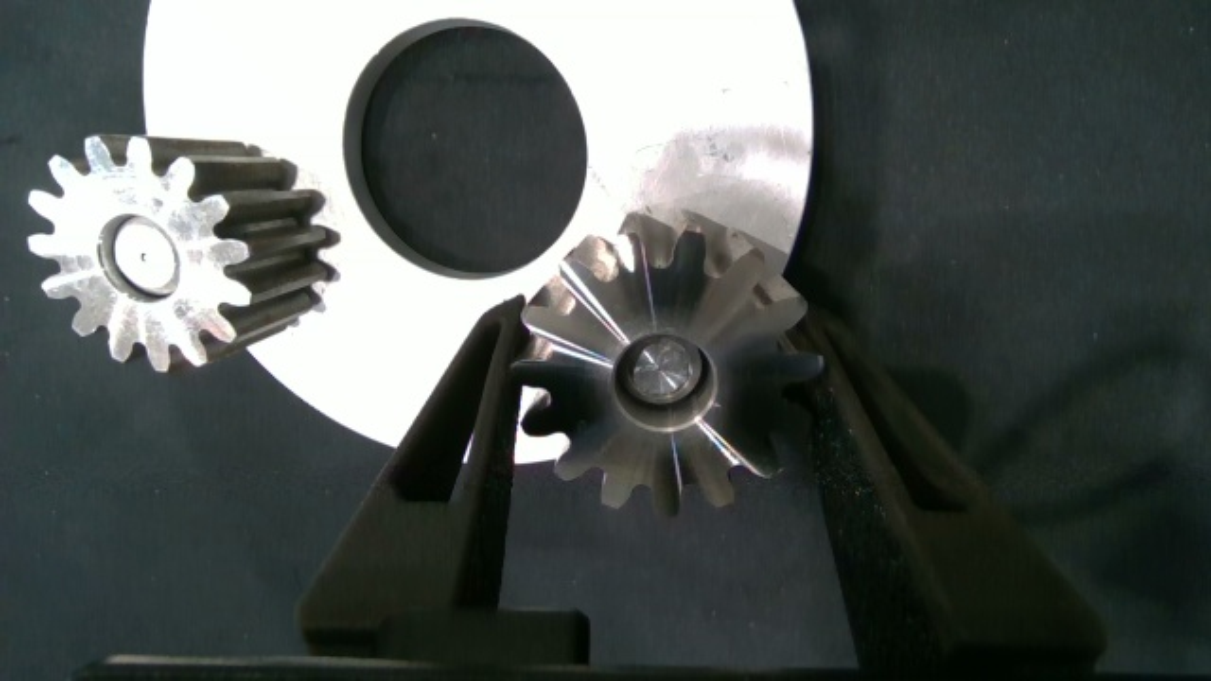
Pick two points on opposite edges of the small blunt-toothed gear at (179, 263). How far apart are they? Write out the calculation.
Actual size: about 4.0 cm
Opposite edges: (179, 140), (179, 362)
Size in the image = 362 - 140 = 222 px
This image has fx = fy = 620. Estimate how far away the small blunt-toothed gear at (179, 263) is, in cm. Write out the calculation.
Distance from the camera = focal length * actual size / size in the image = 620 * 4.0 / 222 = 11.2 cm
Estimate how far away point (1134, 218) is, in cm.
12.4
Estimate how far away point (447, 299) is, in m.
0.132
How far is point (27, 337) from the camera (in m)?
0.153
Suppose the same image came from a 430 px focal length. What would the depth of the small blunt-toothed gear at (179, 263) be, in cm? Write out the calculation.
Distance from the camera = focal length * actual size / size in the image = 430 * 4.0 / 222 = 7.7 cm
